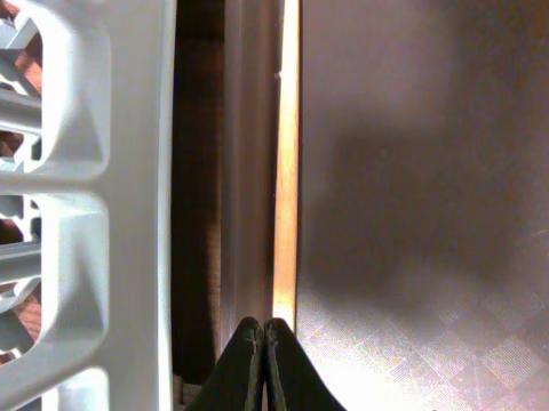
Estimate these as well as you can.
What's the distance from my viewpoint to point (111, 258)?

Approximately 8.8 centimeters

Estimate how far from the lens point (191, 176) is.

Approximately 13.7 centimeters

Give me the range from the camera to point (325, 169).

Approximately 12.6 centimeters

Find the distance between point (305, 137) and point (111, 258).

Approximately 7.3 centimeters

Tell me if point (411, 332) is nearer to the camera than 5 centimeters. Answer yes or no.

No

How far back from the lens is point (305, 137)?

Approximately 12.7 centimeters

